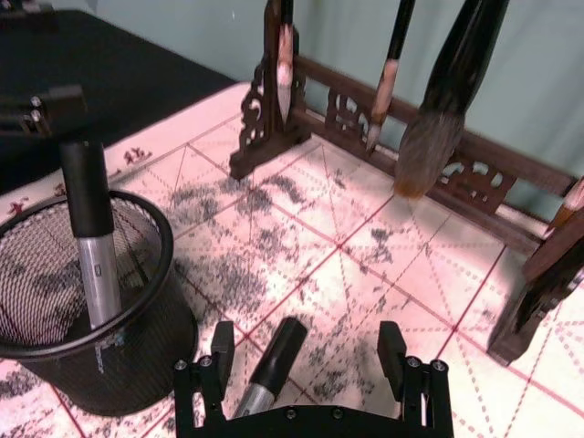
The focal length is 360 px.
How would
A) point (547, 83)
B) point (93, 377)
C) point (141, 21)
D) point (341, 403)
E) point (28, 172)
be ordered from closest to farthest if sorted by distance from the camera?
point (93, 377) < point (341, 403) < point (547, 83) < point (28, 172) < point (141, 21)

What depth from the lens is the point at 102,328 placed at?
0.451 ft

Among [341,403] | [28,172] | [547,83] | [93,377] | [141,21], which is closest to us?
[93,377]

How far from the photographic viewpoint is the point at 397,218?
31.3cm

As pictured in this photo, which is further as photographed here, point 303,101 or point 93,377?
point 303,101

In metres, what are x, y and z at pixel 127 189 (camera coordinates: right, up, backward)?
(-0.149, 0.027, -0.329)

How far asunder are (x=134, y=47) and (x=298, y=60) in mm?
380

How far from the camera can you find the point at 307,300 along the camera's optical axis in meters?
0.256

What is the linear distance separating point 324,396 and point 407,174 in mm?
146

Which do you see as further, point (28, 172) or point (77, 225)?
point (28, 172)

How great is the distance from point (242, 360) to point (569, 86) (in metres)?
0.305

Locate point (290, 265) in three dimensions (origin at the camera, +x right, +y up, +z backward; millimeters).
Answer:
(1, -35, -276)

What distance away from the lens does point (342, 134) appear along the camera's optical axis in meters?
0.289

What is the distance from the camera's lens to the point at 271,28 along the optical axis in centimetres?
26.9

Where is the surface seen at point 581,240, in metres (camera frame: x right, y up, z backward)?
(0.161, -0.012, -0.196)

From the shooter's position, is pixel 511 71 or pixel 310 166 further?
pixel 310 166

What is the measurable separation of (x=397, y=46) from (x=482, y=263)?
0.180 m

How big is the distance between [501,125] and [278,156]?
0.204 m

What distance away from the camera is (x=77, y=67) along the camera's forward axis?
1.608 feet

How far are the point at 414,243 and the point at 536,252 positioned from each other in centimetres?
8.9

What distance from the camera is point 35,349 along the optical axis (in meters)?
0.134

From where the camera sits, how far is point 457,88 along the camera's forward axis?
0.605ft

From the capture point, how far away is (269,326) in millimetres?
242
